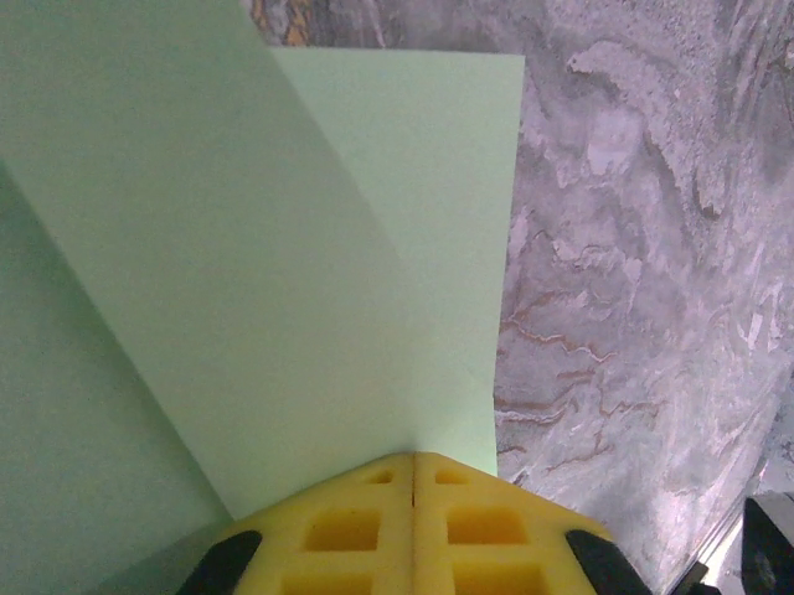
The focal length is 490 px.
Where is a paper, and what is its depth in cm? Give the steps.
Pixel: (279, 222)
Opposite edges: (229, 507), (261, 43)
Size in the image = sqrt((261 - 229)^2 + (507 - 43)^2) = 465 px
Actual size ≈ 6.0 cm
Distance from the camera = focal length * actual size / size in the image = 490 * 6.0 / 465 = 6.3 cm
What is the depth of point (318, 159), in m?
0.06
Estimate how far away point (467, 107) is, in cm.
7.5
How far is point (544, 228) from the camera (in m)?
0.10
